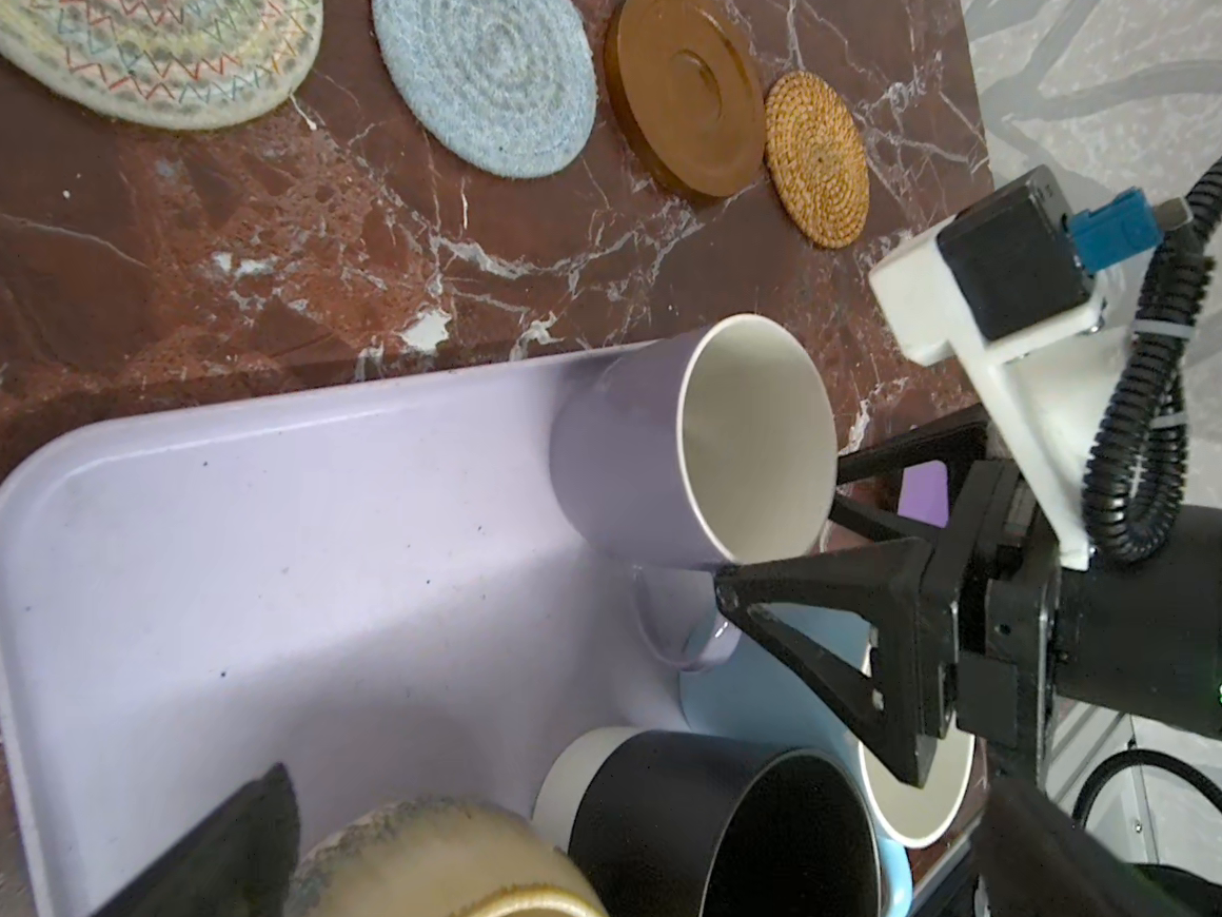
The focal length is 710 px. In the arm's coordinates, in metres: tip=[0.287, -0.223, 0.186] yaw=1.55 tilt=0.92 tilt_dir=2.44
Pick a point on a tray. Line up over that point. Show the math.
Tray: at (304, 581)
Spot straight below the gripper: (275, 681)
Error right in the image ≈ 0.005 m
Error up in the image ≈ 0.029 m
Image right, in the arm's axes = (cos(yaw), sin(yaw)) = (cos(1.55), sin(1.55)) = (0.021, 1.000)
Image up, in the arm's axes = (-sin(yaw), cos(yaw)) = (-1.000, 0.021)
Move = error right × image right + error up × image up = 0.005 × (0.021, 1.000) + 0.029 × (-1.000, 0.021) = (-0.029, 0.006) m
Target = tip + move = (0.287, -0.223) + (-0.029, 0.006) = (0.258, -0.217) m
Length of the move = √((-0.029)² + 0.006²) = 0.030 m
Lined up before the move (within 0.02 m)? 0.030 ≥ 0.02, so no
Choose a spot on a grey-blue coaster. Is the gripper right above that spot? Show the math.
Grey-blue coaster: at (473, 14)
Spot straight below the gripper: (275, 681)
Error right in the image ≈ 0.052 m
Error up in the image ≈ 0.245 m
Image right, in the arm's axes = (cos(yaw), sin(yaw)) = (cos(1.55), sin(1.55)) = (0.021, 1.000)
Image up, in the arm's axes = (-sin(yaw), cos(yaw)) = (-1.000, 0.021)
Move = error right × image right + error up × image up = 0.052 × (0.021, 1.000) + 0.245 × (-1.000, 0.021) = (-0.244, 0.057) m
Target = tip + move = (0.287, -0.223) + (-0.244, 0.057) = (0.043, -0.166) m
Length of the move = √((-0.244)² + 0.057²) = 0.251 m
Lined up (within 0.02 m)? 0.251 ≥ 0.02, so no
